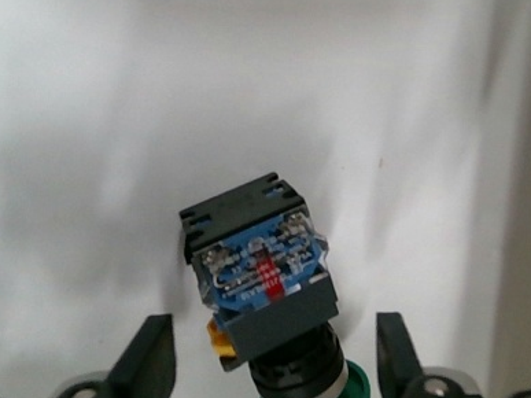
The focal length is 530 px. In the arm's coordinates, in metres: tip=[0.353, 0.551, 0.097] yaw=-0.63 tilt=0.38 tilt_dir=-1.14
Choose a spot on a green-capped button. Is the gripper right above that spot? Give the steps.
Green-capped button: pixel (275, 321)
Going straight down, the gripper lands at: (274, 336)
Gap right in the picture ≈ -0.002 m
Gap up in the picture ≈ 0.012 m
Picture right, in the arm's axes = (cos(yaw), sin(yaw)) = (cos(-0.63), sin(-0.63)) = (0.808, -0.589)
Picture up, in the arm's axes = (-sin(yaw), cos(yaw)) = (0.589, 0.808)
Move = gap right × picture right + gap up × picture up = -0.002 × (0.808, -0.589) + 0.012 × (0.589, 0.808) = (0.005, 0.011) m
Target = tip + move = (0.353, 0.551) + (0.005, 0.011) = (0.358, 0.562) m
Length of the move = √(0.005² + 0.011²) = 0.012 m
Lined up (within 0.02 m)? 0.012 < 0.02, so yes
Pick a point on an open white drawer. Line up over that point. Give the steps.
Open white drawer: pixel (45, 87)
Going straight down, the gripper lands at: (274, 336)
Gap right in the picture ≈ -0.055 m
Gap up in the picture ≈ 0.079 m
Picture right, in the arm's axes = (cos(yaw), sin(yaw)) = (cos(-0.63), sin(-0.63)) = (0.808, -0.589)
Picture up, in the arm's axes = (-sin(yaw), cos(yaw)) = (0.589, 0.808)
Move = gap right × picture right + gap up × picture up = -0.055 × (0.808, -0.589) + 0.079 × (0.589, 0.808) = (0.002, 0.096) m
Target = tip + move = (0.353, 0.551) + (0.002, 0.096) = (0.355, 0.647) m
Length of the move = √(0.002² + 0.096²) = 0.096 m
Lined up before moving (within 0.02 m)? 0.096 ≥ 0.02, so no
